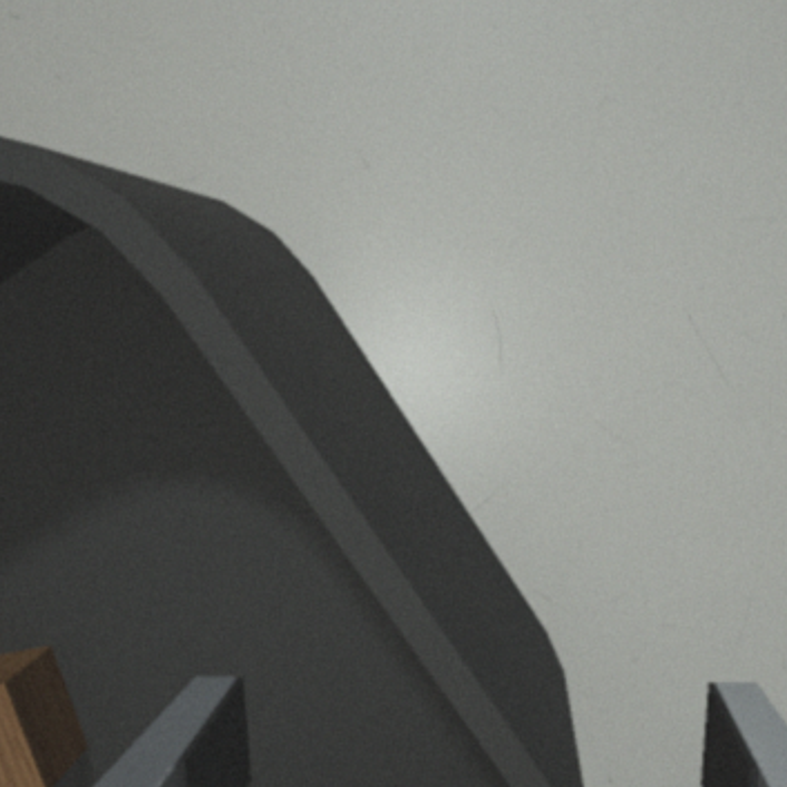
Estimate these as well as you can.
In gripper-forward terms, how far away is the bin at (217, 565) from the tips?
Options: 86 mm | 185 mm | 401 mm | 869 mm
86 mm
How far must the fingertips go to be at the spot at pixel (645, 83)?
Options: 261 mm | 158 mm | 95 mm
158 mm
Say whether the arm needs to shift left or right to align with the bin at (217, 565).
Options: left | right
left
